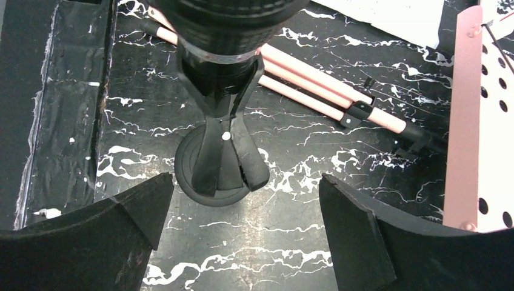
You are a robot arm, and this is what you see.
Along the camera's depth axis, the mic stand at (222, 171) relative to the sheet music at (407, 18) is closer.
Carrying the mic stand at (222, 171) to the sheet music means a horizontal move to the right in the frame.
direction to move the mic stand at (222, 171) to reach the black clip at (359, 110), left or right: right
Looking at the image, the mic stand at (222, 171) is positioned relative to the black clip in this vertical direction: down.
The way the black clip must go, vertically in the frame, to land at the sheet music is up.
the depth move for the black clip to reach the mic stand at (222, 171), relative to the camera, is closer
